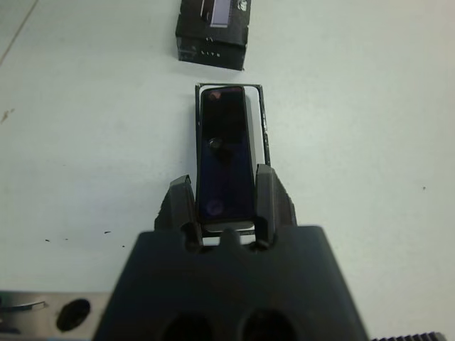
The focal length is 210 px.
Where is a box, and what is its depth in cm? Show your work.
Pixel: (212, 26)
Edges: (176, 28), (247, 35)
Apparent size = √((247 − 176)² + (35 − 28)²) = 71 px
True size ≈ 5.3 cm
Depth = focal length × true size ÷ apparent size = 210 × 5.3 ÷ 71 = 15.7 cm
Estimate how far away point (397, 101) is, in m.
0.197
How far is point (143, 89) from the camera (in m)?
0.168
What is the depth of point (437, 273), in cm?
16.3
